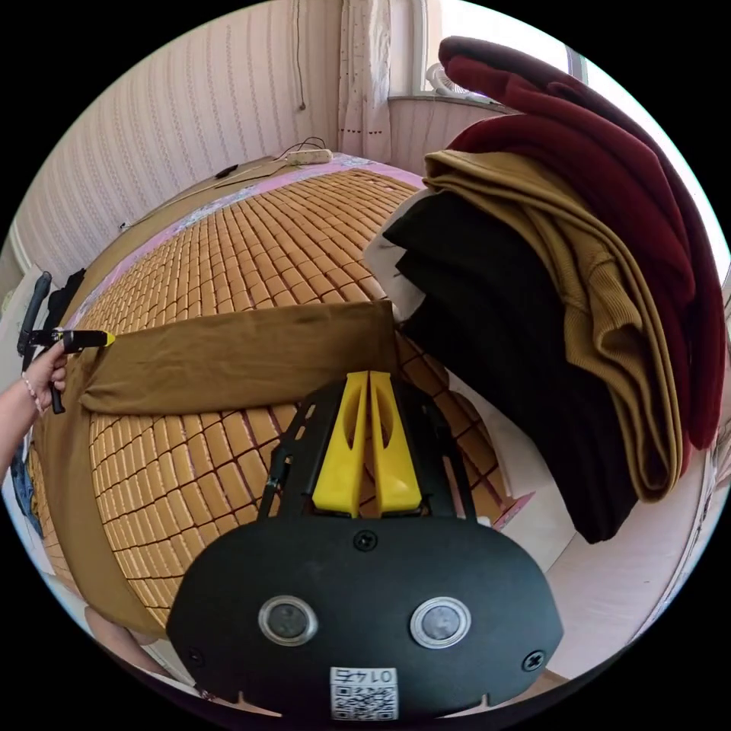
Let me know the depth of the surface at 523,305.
Looks like 0.077 m.
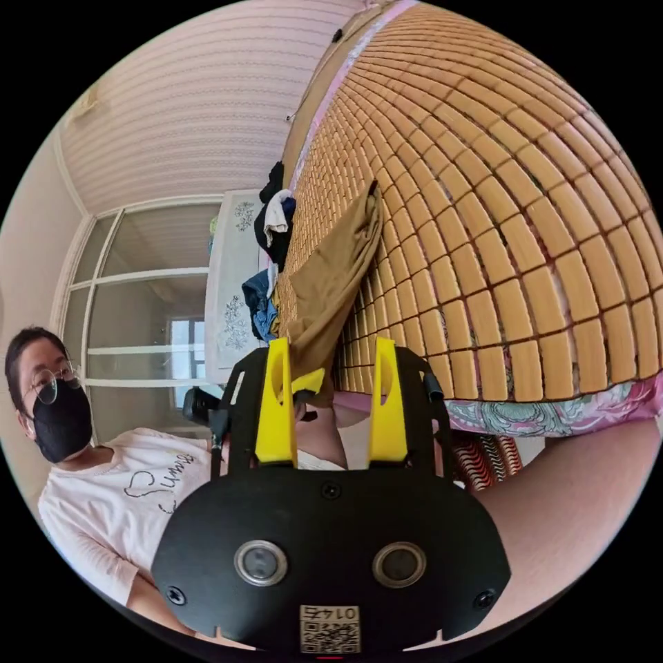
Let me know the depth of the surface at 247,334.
Looks like 1.341 m.
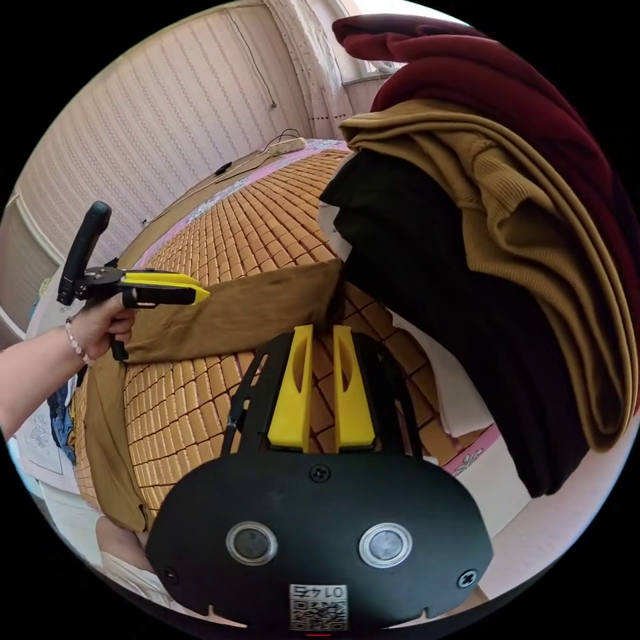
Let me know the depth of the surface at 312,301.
Looks like 0.215 m.
